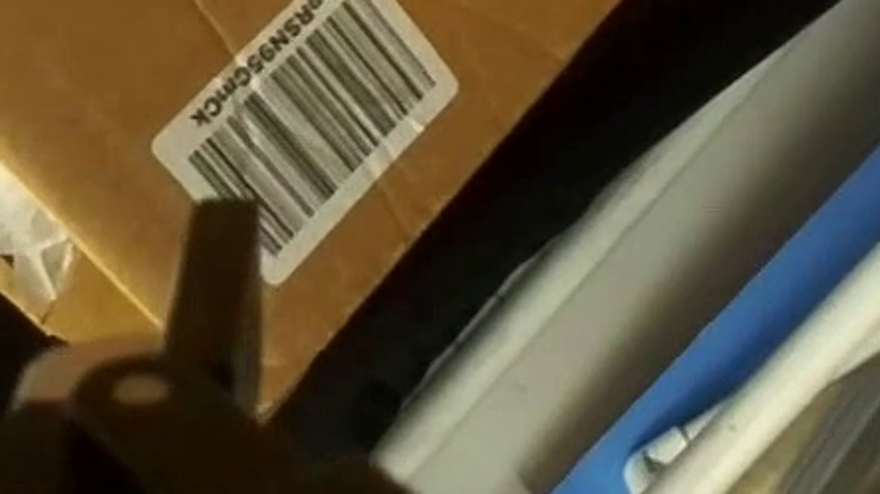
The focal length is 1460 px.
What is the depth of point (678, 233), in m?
1.214
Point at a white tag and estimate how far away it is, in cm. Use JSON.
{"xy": [310, 112], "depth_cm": 38.5}
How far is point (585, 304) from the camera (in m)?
1.182
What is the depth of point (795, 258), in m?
1.161
